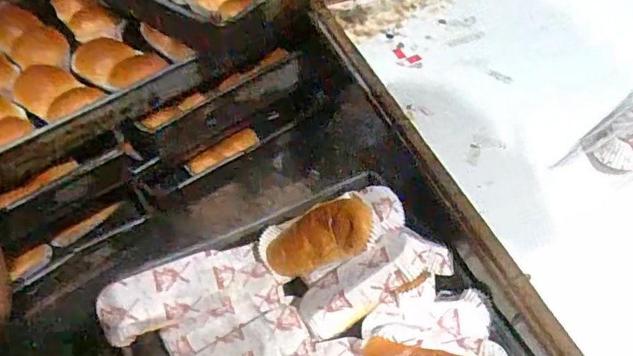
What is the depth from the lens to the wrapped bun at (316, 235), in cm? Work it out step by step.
Edges: (261, 261), (373, 213)
Physical size parallel to the image plane: about 13.5 cm
Apparent size = sqrt((373 - 261)^2 + (261 - 213)^2) = 122 px
Focal length: about 510 px
Depth = focal length * physical size / apparent size = 510 * 13.5 / 122 = 56.4 cm
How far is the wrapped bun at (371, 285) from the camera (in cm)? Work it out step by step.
Edges: (307, 326), (415, 251)
Physical size parallel to the image plane: about 13.8 cm
Apparent size = sqrt((415 - 307)^2 + (326 - 251)^2) = 131 px
Depth = focal length * physical size / apparent size = 510 * 13.8 / 131 = 53.7 cm
